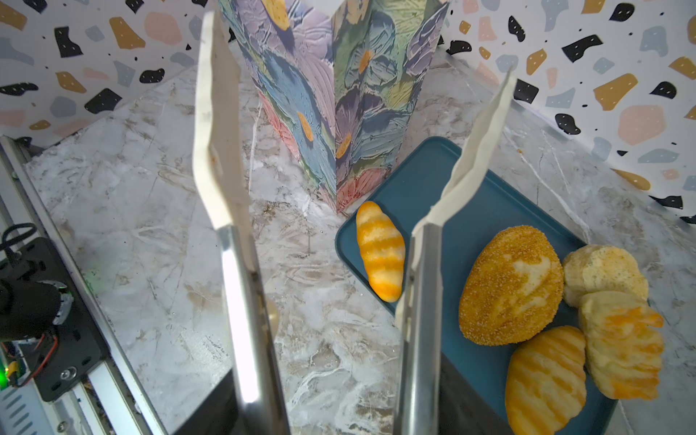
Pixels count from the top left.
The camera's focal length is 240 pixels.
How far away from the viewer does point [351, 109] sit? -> From the look of it, point [351, 109] is 0.212 meters from the camera.
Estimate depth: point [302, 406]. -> Point [302, 406] sits 0.294 meters from the camera.
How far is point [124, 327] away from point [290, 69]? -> Between point [124, 327] and point [290, 69], the distance is 0.367 meters.
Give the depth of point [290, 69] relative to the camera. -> The distance between the lens and point [290, 69] is 0.207 meters.
